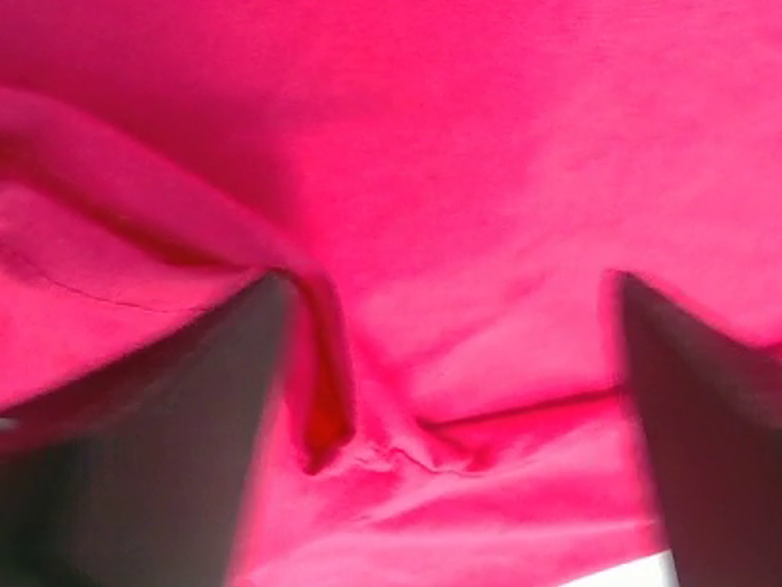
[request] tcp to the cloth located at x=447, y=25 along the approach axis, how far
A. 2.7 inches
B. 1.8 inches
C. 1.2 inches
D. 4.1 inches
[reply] B. 1.8 inches
